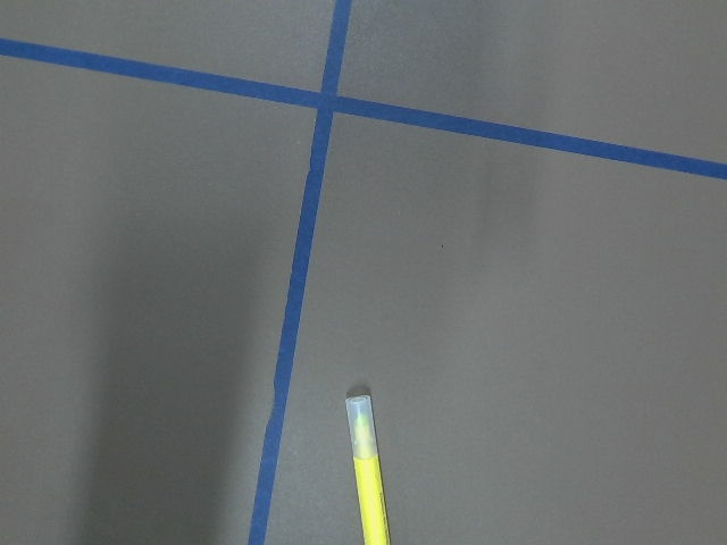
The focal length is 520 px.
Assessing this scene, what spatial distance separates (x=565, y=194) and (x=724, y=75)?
0.135m

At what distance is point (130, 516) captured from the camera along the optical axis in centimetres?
32.9

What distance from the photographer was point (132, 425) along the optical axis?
1.079 feet

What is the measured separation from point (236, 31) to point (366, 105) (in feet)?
0.305

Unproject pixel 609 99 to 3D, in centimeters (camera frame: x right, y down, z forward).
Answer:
(16.1, -11.2, 34.3)

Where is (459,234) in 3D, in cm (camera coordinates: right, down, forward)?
(6.2, -2.3, 33.9)

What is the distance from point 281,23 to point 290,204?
0.114 meters

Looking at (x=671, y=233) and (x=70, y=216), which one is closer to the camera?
(x=70, y=216)

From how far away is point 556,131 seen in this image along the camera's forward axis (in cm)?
34.1

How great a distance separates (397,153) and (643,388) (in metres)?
0.225

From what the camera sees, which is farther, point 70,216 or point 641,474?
point 641,474

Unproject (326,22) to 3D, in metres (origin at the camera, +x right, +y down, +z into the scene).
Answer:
(-0.023, -0.157, 0.331)

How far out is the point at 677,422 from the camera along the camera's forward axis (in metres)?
0.349

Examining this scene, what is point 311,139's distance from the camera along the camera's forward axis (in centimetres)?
33.2

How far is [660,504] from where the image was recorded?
0.349 m

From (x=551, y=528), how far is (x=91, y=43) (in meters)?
0.427

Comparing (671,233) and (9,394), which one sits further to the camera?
(671,233)

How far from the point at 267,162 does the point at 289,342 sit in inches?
4.51

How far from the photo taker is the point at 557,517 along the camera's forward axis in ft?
1.131

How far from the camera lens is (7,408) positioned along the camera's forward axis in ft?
1.064

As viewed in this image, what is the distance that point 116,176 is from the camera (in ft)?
1.069
